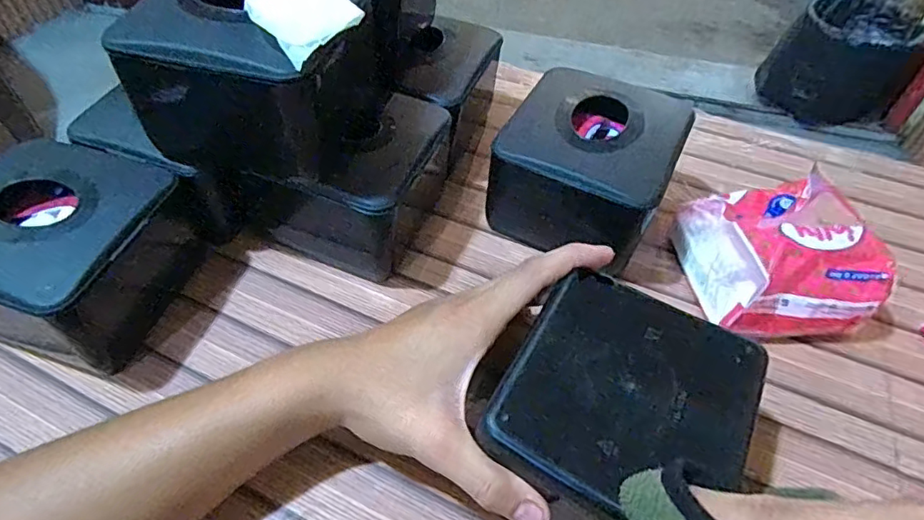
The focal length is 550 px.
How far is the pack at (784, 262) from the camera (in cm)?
37.6
